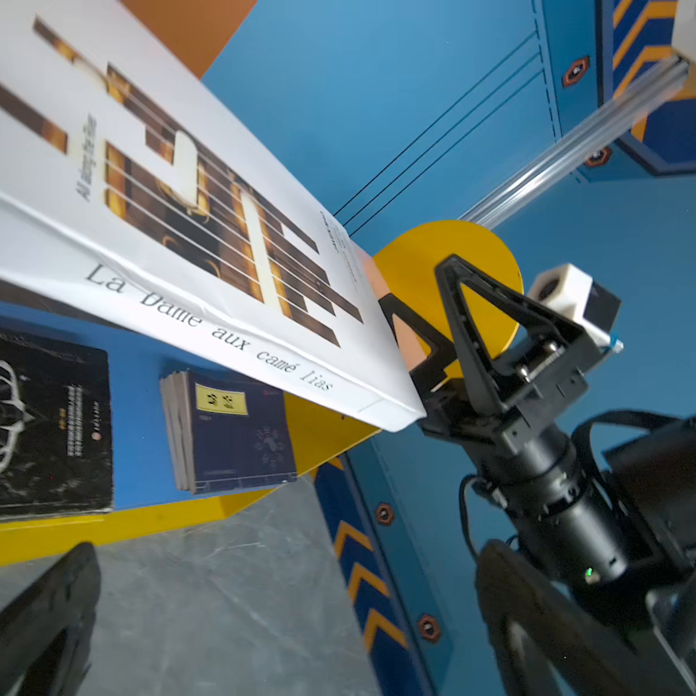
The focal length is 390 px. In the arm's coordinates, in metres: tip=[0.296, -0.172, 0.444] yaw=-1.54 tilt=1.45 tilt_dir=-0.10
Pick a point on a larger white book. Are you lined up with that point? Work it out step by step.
Larger white book: pixel (8, 131)
Spot straight below the gripper: (279, 570)
Error right in the image ≈ -0.102 m
Error up in the image ≈ 0.058 m
Image right, in the arm's axes = (cos(yaw), sin(yaw)) = (cos(-1.54), sin(-1.54)) = (0.031, -1.000)
Image up, in the arm's axes = (-sin(yaw), cos(yaw)) = (1.000, 0.031)
Move = error right * image right + error up * image up = -0.102 * (0.031, -1.000) + 0.058 * (1.000, 0.031) = (0.055, 0.104) m
Target = tip + move = (0.296, -0.172) + (0.055, 0.104) = (0.351, -0.068) m
Length of the move = sqrt(0.055^2 + 0.104^2) = 0.118 m
Lined up (within 0.02 m)? 0.118 >= 0.02, so no
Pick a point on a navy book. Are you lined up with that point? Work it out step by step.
Navy book: pixel (225, 414)
Spot straight below the gripper: (279, 570)
Error right in the image ≈ 0.143 m (measured parallel to the ground, though from here the point appears left of the landing spot)
Error up in the image ≈ 0.306 m
Image right, in the arm's axes = (cos(yaw), sin(yaw)) = (cos(-1.54), sin(-1.54)) = (0.031, -1.000)
Image up, in the arm's axes = (-sin(yaw), cos(yaw)) = (1.000, 0.031)
Move = error right * image right + error up * image up = 0.143 * (0.031, -1.000) + 0.306 * (1.000, 0.031) = (0.310, -0.134) m
Target = tip + move = (0.296, -0.172) + (0.310, -0.134) = (0.606, -0.306) m
Length of the move = sqrt(0.310^2 + (-0.134)^2) = 0.338 m
Lined up (within 0.02 m)? 0.338 >= 0.02, so no
